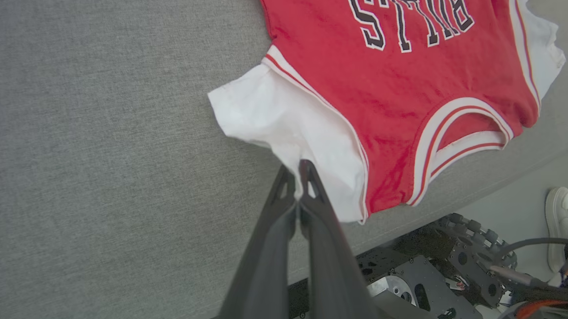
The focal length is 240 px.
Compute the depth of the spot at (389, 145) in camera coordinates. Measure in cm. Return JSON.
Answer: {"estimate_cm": 21.3}
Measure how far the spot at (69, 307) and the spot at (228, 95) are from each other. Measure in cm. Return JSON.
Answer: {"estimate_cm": 17.9}
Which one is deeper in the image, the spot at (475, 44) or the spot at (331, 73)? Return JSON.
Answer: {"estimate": "spot at (475, 44)"}
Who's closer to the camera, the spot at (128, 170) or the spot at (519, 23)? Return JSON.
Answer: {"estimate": "spot at (128, 170)"}
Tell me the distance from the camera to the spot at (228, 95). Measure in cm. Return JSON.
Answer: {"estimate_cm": 17.3}
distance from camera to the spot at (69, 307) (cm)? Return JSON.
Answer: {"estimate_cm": 15.7}
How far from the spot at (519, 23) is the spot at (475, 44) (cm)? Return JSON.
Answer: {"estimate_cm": 10.0}
